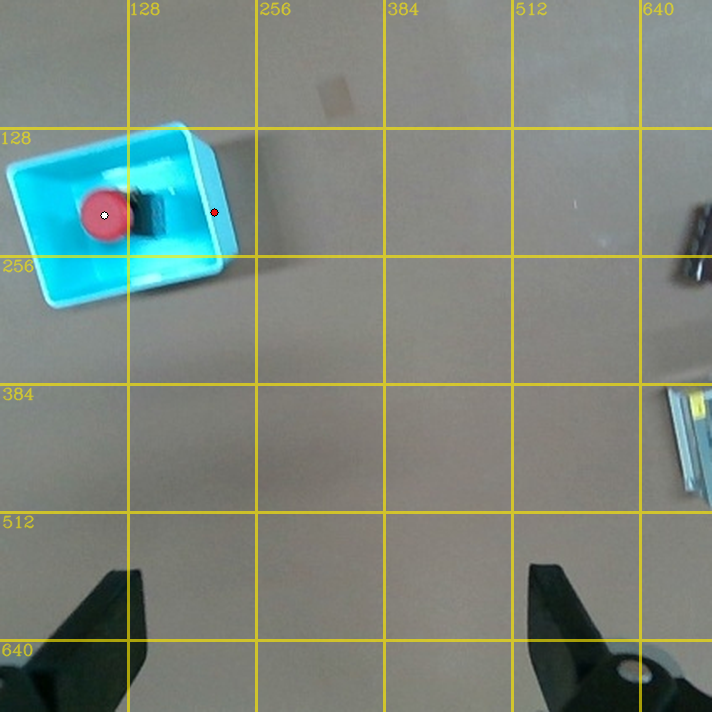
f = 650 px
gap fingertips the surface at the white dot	15.4 inches
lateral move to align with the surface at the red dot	4.6 inches left
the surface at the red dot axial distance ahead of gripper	13.4 inches
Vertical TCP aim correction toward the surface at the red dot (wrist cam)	up
